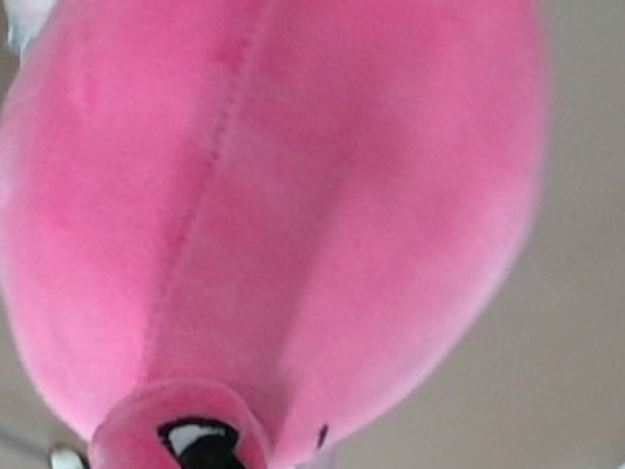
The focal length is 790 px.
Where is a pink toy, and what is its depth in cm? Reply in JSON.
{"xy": [266, 155], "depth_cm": 16.0}
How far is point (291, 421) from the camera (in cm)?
15.9
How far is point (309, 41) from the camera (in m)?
0.166
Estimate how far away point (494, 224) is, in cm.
17.7
